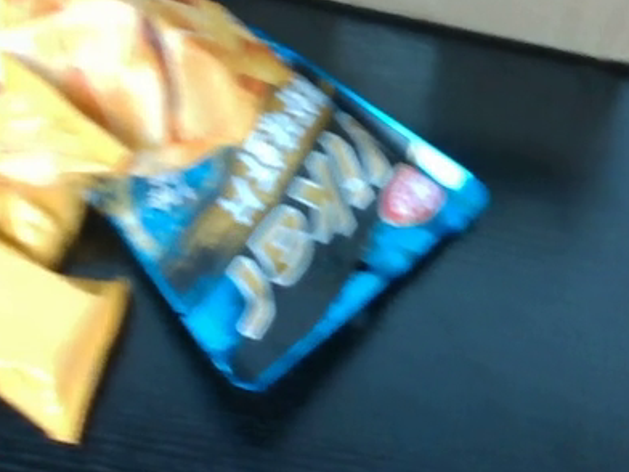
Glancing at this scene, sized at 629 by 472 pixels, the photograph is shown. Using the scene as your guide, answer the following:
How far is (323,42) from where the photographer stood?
48.7cm

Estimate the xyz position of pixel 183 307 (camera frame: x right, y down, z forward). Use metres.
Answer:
(-0.052, 0.028, 0.384)

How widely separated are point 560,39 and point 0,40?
10.25 inches

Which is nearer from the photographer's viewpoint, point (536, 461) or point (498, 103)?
point (536, 461)

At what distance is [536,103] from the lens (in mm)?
473

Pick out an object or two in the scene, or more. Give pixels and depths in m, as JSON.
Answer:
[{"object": "yellow pack", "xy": [0, 321], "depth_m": 0.394}, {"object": "blue bag", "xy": [273, 225], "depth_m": 0.392}]

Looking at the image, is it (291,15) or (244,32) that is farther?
(291,15)

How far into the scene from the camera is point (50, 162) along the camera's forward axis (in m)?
0.408

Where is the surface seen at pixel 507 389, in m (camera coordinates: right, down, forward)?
(0.081, 0.064, 0.405)

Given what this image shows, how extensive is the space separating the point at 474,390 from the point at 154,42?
0.654 ft

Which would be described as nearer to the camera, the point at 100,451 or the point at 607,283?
the point at 100,451

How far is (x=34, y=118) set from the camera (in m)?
0.411

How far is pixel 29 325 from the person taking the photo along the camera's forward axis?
0.395 meters

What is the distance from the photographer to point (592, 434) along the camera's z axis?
1.303 ft

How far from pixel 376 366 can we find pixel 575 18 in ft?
0.627

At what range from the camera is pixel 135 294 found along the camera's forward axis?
423 millimetres

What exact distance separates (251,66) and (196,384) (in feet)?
0.450

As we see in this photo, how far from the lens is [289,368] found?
40.8cm
